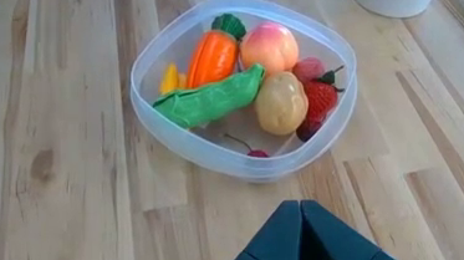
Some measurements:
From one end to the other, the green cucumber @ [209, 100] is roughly 8.7 cm.
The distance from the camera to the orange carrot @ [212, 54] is 35.3 cm.
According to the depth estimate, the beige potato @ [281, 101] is 33.8 cm from the camera.
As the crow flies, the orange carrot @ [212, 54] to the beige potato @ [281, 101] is 7.5 cm.
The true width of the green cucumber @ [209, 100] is 3.1 cm.
